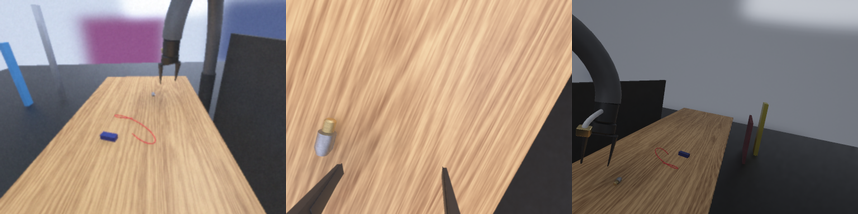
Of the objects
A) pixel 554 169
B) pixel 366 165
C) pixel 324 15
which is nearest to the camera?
pixel 324 15

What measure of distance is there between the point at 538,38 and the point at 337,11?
0.653 ft

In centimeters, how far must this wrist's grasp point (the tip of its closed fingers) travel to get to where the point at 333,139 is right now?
8.1

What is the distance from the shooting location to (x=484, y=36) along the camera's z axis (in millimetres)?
174

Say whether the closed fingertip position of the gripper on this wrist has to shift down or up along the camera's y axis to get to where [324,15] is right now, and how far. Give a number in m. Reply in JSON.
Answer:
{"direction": "up", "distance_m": 0.132}

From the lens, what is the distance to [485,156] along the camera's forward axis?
197 millimetres

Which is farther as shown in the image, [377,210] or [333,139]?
[377,210]

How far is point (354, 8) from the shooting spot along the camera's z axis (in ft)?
0.531

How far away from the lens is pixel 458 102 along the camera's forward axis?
0.184 m

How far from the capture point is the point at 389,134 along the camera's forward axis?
7.29 inches

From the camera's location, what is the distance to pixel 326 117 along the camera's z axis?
0.178 m

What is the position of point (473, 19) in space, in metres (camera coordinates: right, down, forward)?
(0.044, -0.086, 0.170)

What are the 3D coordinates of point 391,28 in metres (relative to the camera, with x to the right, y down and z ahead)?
(-0.036, -0.076, 0.167)

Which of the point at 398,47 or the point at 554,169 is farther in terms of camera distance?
the point at 554,169

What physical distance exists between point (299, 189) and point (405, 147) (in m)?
0.125

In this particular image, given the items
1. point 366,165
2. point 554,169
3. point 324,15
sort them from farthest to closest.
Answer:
point 554,169 > point 366,165 > point 324,15

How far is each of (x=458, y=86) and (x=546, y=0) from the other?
0.393 ft

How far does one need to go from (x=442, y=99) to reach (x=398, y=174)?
0.098 m

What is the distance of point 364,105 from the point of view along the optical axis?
0.584 feet

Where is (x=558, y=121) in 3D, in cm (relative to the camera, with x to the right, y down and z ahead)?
(34.0, 3.8, 45.4)

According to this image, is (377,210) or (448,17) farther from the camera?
(377,210)

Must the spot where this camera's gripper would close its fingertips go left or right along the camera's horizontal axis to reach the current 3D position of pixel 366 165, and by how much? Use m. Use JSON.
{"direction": "left", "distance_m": 0.041}

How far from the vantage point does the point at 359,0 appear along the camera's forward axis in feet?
0.528

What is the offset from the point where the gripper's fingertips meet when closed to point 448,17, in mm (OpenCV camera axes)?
(46, -134, 40)

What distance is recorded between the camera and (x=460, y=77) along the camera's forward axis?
17.9 centimetres

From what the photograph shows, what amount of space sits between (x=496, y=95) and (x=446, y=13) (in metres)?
0.097

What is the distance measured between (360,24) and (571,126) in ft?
1.621
